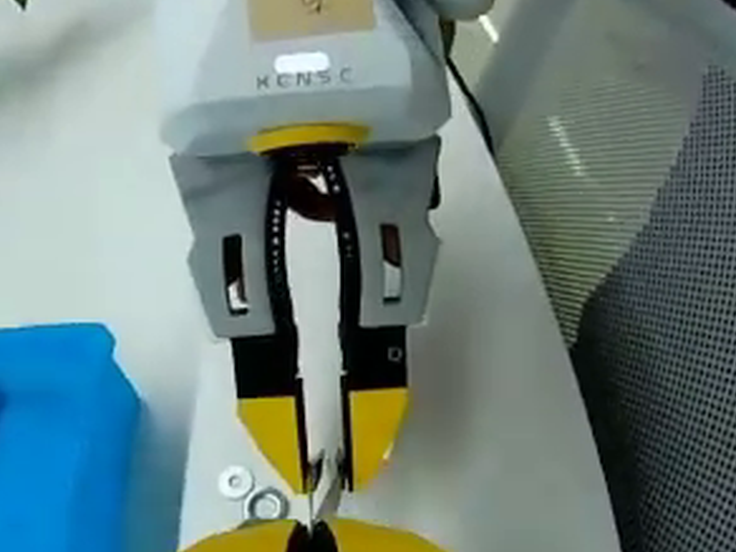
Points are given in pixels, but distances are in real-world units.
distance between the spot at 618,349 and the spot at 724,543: 126 millimeters
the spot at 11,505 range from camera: 205 millimeters
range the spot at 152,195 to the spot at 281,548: 322 millimeters
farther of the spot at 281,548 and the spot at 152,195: the spot at 152,195
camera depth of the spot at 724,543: 160 millimeters
